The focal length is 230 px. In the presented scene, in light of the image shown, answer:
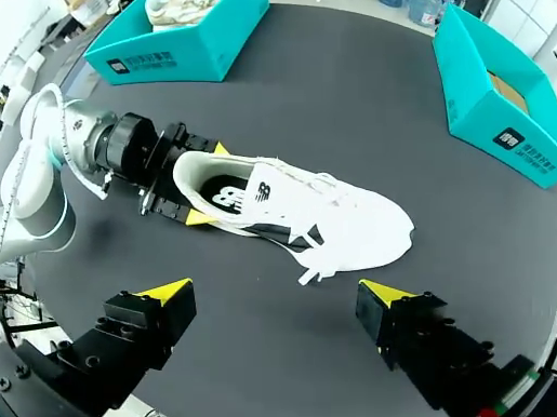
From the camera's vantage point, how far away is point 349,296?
28.1 centimetres

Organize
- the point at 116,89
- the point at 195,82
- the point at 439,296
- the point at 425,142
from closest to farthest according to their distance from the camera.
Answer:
the point at 439,296 → the point at 425,142 → the point at 195,82 → the point at 116,89

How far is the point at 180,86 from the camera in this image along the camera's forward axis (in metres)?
0.381

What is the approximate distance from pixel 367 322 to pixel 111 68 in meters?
0.628

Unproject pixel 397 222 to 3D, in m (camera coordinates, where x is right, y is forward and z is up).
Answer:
(0.137, 0.236, -0.016)

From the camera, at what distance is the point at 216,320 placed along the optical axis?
0.960ft

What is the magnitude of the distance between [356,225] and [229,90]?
316 mm

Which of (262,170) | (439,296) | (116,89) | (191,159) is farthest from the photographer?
(116,89)

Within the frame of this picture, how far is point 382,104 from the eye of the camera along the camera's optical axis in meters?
0.329

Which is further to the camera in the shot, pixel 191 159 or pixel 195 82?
pixel 195 82

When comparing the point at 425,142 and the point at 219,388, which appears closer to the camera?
the point at 219,388

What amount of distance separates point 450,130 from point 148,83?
62.6 centimetres

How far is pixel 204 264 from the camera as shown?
31.0 centimetres

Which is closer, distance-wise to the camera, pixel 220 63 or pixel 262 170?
pixel 262 170

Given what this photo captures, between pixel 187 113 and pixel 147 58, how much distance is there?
15.6cm

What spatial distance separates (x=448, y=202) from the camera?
288 mm

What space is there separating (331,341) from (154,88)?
1.899 feet

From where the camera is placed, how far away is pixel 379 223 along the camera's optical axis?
233 mm

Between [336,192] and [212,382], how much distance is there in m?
0.341

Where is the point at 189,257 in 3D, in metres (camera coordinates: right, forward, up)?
(-0.131, 0.314, -0.074)

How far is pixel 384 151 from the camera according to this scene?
31.4 centimetres

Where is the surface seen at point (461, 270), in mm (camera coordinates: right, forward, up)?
(291, 265, -102)

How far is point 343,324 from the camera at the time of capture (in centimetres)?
27.4
